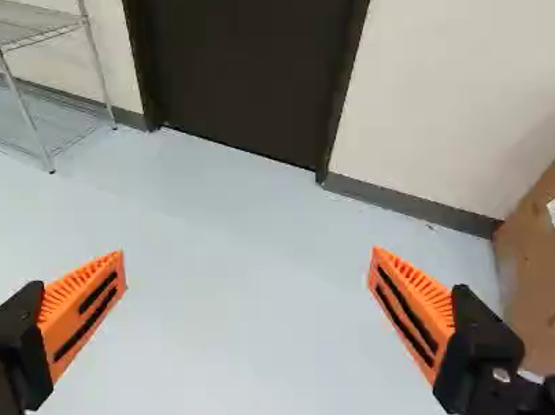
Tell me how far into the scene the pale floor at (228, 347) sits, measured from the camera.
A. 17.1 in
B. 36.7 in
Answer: B
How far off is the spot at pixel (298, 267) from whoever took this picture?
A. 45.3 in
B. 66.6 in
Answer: A
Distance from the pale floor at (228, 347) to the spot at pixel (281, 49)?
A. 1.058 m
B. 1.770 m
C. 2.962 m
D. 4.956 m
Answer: A
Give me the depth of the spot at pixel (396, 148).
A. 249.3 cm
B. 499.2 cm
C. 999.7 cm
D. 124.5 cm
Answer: D
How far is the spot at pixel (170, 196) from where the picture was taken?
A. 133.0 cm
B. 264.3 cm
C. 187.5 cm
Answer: A
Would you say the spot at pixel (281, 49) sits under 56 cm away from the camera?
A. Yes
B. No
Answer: B
